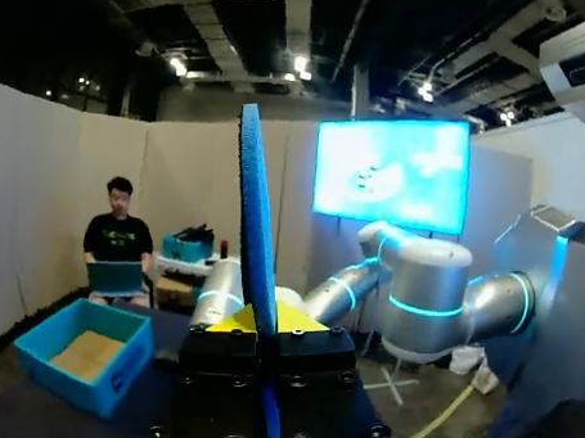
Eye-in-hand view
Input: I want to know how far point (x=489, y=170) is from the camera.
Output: The depth is 78.1 in.
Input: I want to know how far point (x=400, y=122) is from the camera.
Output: The depth is 59.1 in.
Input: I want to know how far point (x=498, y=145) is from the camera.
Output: The depth is 89.1 in.
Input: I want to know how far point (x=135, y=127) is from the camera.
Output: The depth is 94.9 in.
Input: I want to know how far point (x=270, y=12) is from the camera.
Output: The depth is 139.3 in.
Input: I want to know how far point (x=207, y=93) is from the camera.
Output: The depth is 241.1 in.
